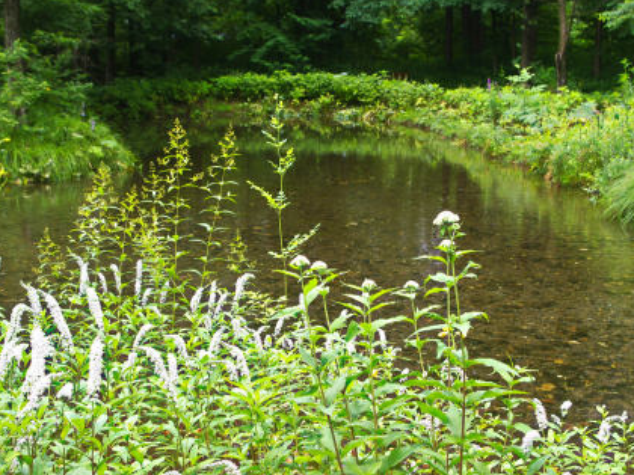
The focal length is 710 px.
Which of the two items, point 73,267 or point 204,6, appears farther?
point 204,6

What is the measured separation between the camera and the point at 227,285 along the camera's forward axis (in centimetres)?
606

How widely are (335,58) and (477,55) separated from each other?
6.50m

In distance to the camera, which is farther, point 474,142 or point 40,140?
point 474,142

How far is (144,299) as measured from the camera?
11.1ft

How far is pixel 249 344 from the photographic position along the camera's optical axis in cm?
305

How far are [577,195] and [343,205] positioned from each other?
351 centimetres

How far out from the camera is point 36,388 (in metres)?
1.68

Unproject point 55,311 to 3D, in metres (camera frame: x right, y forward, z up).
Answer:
(-0.76, 2.05, -0.21)

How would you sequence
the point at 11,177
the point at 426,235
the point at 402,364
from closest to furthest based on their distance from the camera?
the point at 402,364 < the point at 426,235 < the point at 11,177

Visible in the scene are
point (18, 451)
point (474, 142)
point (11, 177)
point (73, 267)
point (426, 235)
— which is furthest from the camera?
point (474, 142)

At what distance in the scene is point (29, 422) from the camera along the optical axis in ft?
5.77

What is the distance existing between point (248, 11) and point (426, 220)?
2768 centimetres

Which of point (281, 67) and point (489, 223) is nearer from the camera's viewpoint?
point (489, 223)

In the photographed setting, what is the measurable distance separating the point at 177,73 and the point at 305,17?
864 cm

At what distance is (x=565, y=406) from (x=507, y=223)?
6.38 m

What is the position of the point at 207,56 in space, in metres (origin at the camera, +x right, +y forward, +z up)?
(-5.16, 33.44, 8.53)

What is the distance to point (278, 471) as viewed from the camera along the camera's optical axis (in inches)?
90.1

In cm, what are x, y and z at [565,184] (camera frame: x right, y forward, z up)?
(387, 1114, 82)

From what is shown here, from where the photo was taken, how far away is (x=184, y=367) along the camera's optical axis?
2.74 metres

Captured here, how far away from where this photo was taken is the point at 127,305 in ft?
9.80

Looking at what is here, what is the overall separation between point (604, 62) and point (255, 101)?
13.9 meters

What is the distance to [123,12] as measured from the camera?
24131mm
